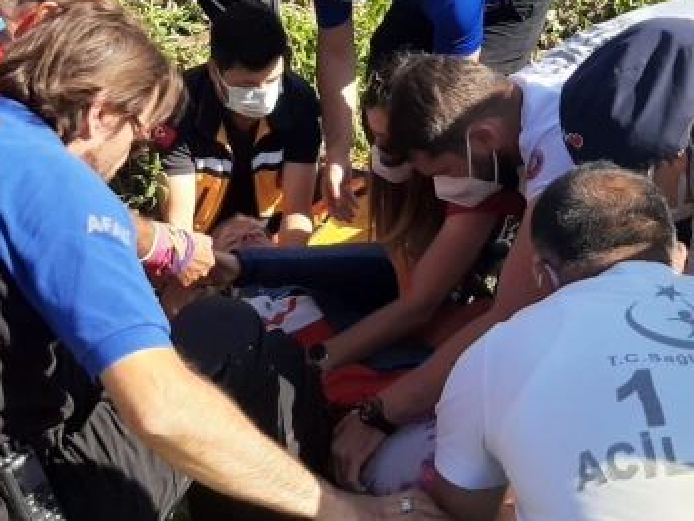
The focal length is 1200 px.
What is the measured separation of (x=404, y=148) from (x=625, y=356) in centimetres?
146

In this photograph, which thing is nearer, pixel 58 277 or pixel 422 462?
pixel 58 277

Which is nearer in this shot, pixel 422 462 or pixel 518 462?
pixel 518 462

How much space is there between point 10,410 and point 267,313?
1247mm

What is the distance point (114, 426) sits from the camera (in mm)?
2674

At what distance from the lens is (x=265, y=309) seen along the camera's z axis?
364cm

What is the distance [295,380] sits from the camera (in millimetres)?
2821

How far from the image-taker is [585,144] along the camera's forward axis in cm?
271

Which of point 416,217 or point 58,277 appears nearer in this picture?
point 58,277

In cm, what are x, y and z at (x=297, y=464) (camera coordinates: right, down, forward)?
(-10, 40, 240)

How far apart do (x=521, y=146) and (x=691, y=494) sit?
144 centimetres

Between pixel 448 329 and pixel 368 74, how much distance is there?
1.80 m

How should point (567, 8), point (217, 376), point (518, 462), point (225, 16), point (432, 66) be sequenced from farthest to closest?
1. point (567, 8)
2. point (225, 16)
3. point (432, 66)
4. point (217, 376)
5. point (518, 462)

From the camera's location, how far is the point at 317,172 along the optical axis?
4.50 metres

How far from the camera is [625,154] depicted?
104 inches

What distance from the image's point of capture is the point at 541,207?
236 centimetres

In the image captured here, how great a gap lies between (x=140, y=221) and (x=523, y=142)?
1.16m

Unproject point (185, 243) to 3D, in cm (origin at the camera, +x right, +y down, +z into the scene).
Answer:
(-48, -5, 356)

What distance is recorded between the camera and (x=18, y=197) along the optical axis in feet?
7.16

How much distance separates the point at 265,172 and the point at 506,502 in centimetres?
222

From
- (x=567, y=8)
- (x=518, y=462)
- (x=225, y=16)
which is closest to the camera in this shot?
(x=518, y=462)

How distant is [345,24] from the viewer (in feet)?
13.7

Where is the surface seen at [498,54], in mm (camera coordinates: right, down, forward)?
(579, -791, 4579)
